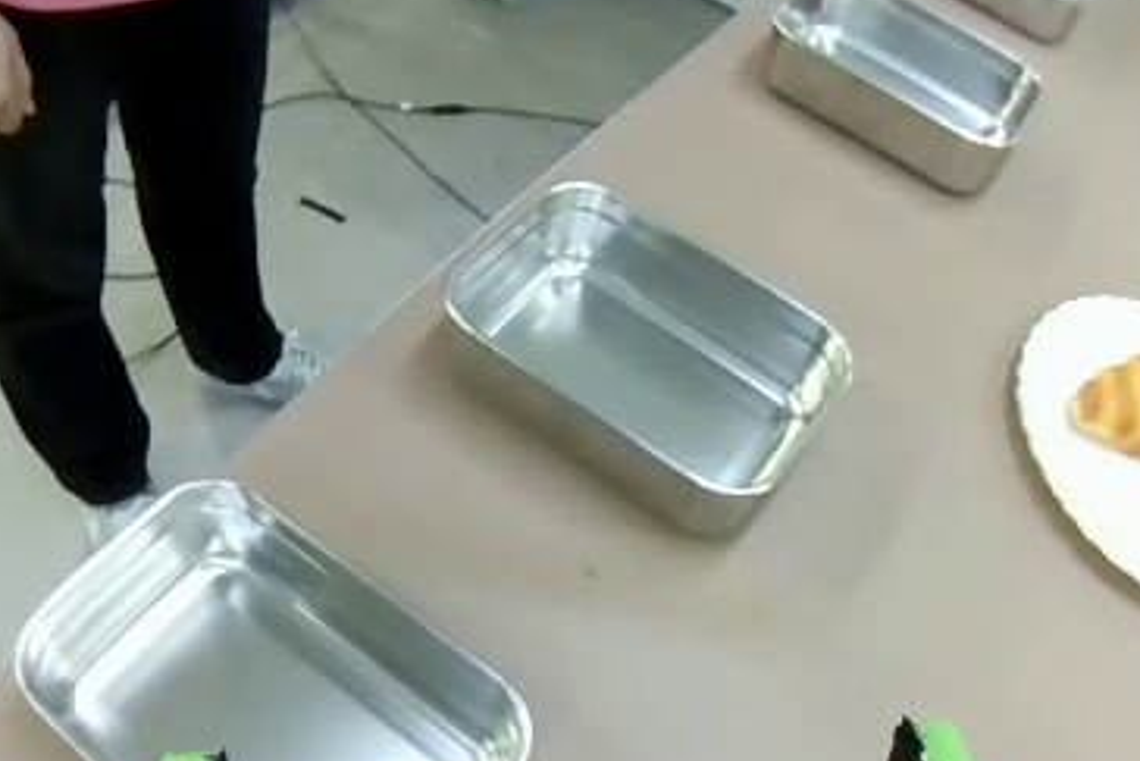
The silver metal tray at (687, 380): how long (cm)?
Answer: 19.1
